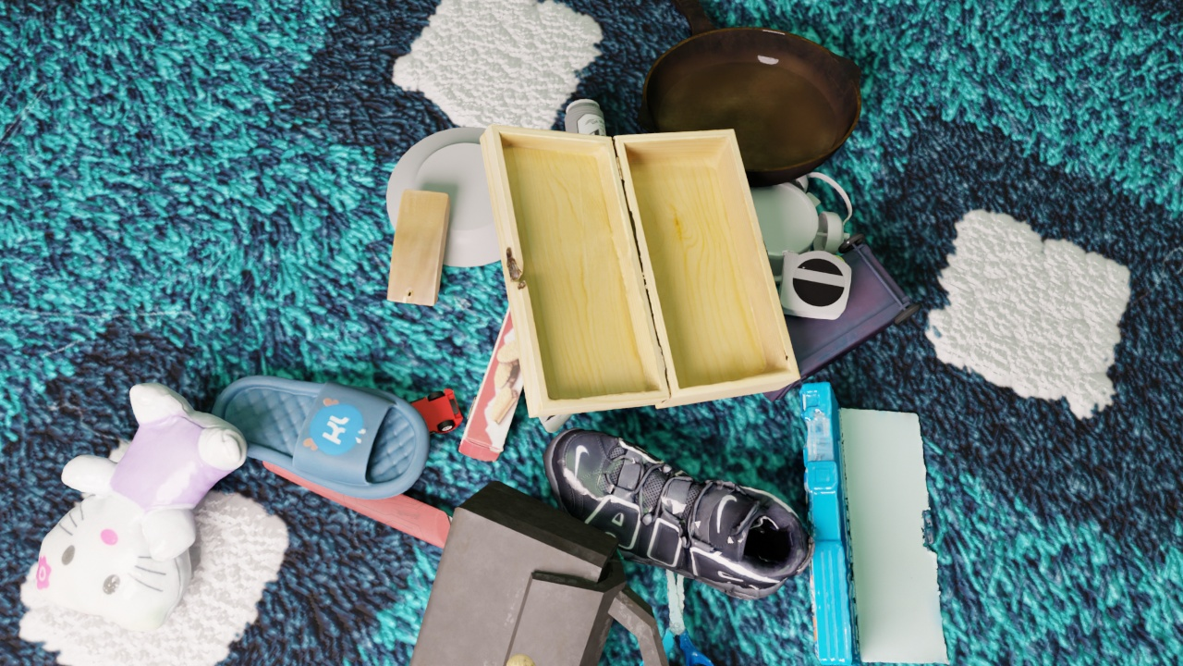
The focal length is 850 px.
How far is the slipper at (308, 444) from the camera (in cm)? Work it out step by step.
Opposite edges: (213, 411), (429, 447)
Physical size across the view: about 20.1 cm
Apparent size = sqrt((429 - 213)^2 + (447 - 411)^2) = 219 px
Depth = focal length * physical size / apparent size = 850 * 20.1 / 219 = 78.0 cm
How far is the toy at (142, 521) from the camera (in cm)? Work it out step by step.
Opposite edges: (180, 394), (79, 612)
Physical size across the view: about 20.9 cm
Apparent size = sqrt((180 - 79)^2 + (612 - 394)^2) = 240 px
Depth = focal length * physical size / apparent size = 850 * 20.9 / 240 = 74.0 cm
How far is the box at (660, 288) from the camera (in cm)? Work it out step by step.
Opposite edges: (484, 133), (798, 376)
Physical size across the view: about 34.8 cm
Apparent size = sqrt((798 - 484)^2 + (376 - 133)^2) = 397 px
Depth = focal length * physical size / apparent size = 850 * 34.8 / 397 = 74.5 cm
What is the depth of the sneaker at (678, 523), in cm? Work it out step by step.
Opposite edges: (544, 466), (808, 564)
Physical size across the view: about 24.0 cm
Apparent size = sqrt((808 - 544)^2 + (564 - 466)^2) = 282 px
Depth = focal length * physical size / apparent size = 850 * 24.0 / 282 = 72.3 cm
